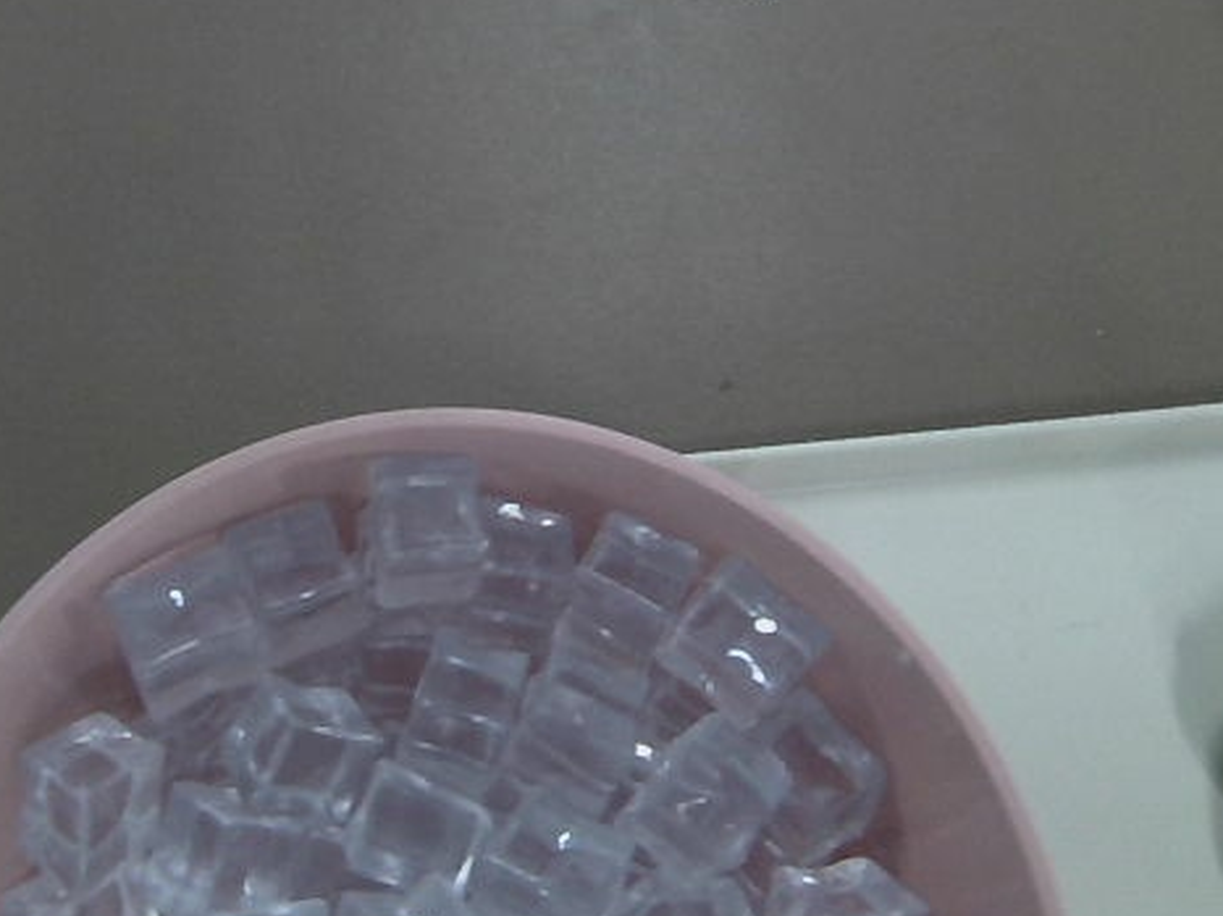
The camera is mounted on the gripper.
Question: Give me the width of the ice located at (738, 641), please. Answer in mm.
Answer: 24

